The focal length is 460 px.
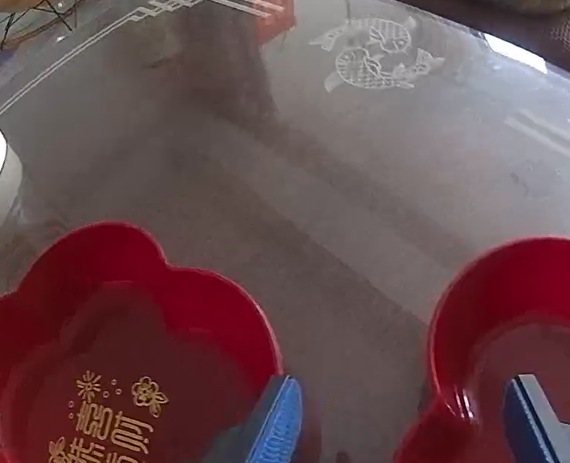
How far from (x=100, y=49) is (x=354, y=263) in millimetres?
371

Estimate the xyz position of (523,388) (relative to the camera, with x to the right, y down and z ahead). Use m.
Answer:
(0.052, 0.035, 0.088)

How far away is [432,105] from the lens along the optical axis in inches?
10.68

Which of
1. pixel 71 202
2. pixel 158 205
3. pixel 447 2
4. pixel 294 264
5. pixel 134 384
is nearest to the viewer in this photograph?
pixel 134 384

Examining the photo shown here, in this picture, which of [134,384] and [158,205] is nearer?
[134,384]

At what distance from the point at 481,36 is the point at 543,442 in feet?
1.061

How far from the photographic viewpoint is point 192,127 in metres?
0.305

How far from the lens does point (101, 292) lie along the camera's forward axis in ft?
0.727

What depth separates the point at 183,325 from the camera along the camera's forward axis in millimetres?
201

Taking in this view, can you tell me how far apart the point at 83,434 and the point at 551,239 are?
22.0 cm

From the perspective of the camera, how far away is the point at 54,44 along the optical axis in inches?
18.58

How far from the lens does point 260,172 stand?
264 mm

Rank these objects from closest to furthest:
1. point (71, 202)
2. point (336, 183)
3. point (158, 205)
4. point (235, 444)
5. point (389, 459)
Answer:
point (235, 444) < point (389, 459) < point (336, 183) < point (158, 205) < point (71, 202)

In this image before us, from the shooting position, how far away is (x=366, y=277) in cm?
21.0

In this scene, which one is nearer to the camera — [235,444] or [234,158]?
[235,444]

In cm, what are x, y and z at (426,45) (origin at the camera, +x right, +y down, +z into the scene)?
(9.9, -14.1, 31.3)

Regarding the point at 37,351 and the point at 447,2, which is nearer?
the point at 37,351

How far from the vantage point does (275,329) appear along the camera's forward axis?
0.205 metres

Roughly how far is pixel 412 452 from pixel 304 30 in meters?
0.327

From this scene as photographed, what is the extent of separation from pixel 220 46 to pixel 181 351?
26.6 centimetres

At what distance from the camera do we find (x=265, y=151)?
10.77 inches

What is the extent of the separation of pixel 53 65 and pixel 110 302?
13.63 inches

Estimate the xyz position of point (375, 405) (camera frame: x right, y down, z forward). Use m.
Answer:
(0.034, 0.070, 0.174)
